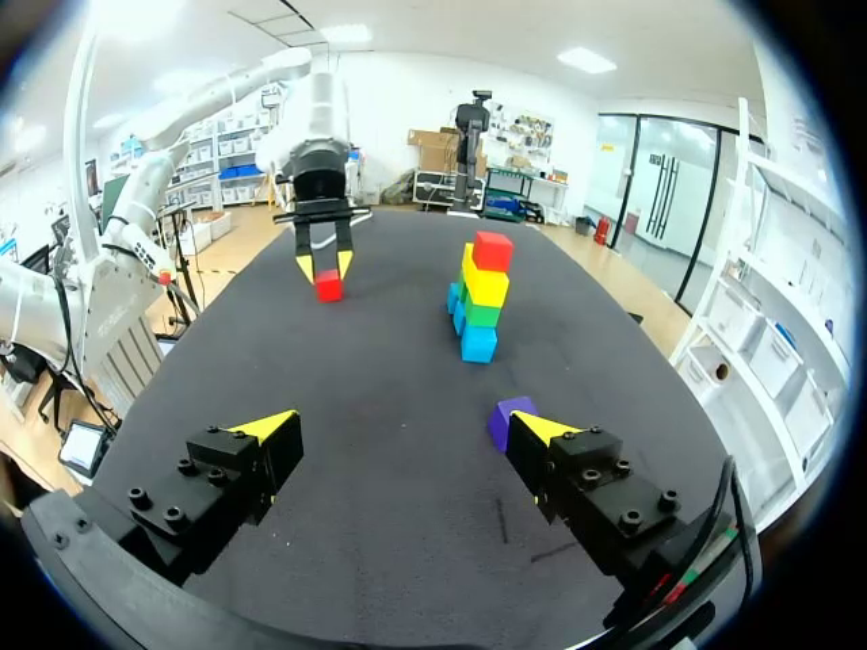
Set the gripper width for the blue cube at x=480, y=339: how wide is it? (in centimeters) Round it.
3

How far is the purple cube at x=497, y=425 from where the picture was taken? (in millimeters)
206

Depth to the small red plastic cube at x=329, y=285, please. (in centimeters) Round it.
35

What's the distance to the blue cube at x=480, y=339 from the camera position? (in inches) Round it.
11

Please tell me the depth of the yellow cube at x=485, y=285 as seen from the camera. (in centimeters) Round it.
26

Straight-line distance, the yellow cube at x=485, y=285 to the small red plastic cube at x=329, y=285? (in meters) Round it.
0.20

